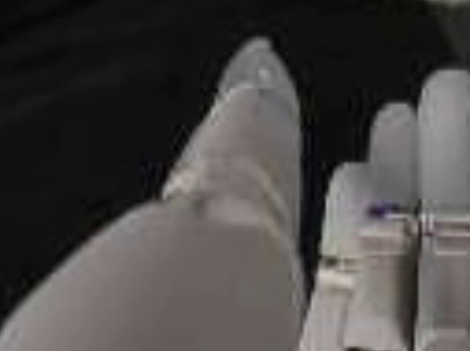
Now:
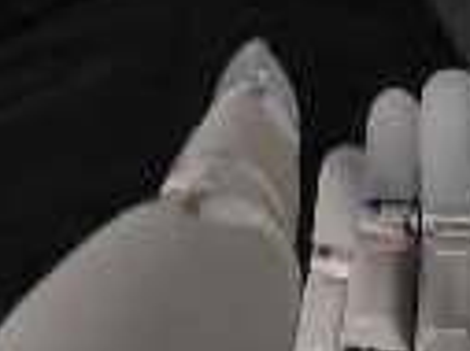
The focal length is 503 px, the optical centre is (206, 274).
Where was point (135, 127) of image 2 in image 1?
[142, 133]
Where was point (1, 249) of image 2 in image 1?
[7, 250]
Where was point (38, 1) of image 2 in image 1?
[47, 2]
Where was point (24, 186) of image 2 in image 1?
[30, 188]
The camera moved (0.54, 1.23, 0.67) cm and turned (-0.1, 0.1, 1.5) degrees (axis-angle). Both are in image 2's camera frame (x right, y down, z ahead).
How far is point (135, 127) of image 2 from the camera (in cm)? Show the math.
Same point in image 1: (142, 133)
Lens distortion: too large to triangulate
Depth by eye ≈ 104.3 cm
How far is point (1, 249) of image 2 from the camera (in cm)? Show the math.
Same point in image 1: (7, 250)
Lens distortion: too large to triangulate
Depth by eye ≈ 97.2 cm
